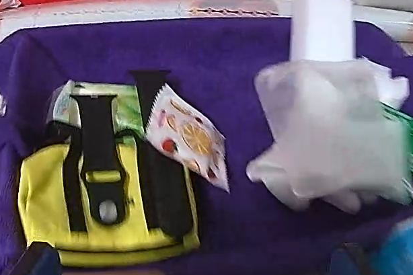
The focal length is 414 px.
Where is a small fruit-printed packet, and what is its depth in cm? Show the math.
Pixel: (189, 139)
Edges: (151, 108), (227, 171)
Span in pixels = √((227 − 151)² + (171 − 108)²) = 99 px
Actual span ≈ 6.5 cm
Depth = focal length × actual span / span in pixels = 414 × 6.5 / 99 = 27.2 cm
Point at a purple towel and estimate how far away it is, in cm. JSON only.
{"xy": [41, 75], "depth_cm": 29.9}
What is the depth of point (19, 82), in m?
0.277
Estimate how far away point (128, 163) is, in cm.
25.4
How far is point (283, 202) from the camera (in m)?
0.273
